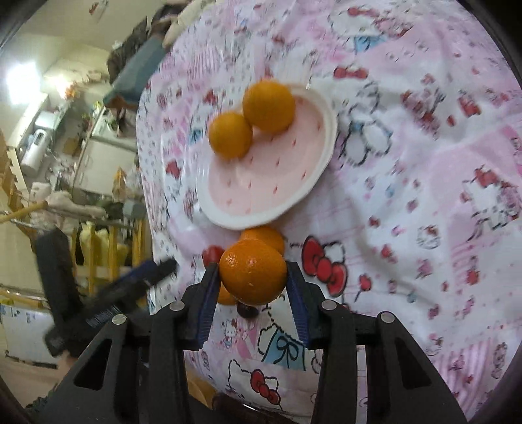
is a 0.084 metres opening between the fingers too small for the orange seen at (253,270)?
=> no
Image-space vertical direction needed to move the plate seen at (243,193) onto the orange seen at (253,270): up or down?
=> down
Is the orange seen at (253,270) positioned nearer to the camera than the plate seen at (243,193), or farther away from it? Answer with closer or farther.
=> closer
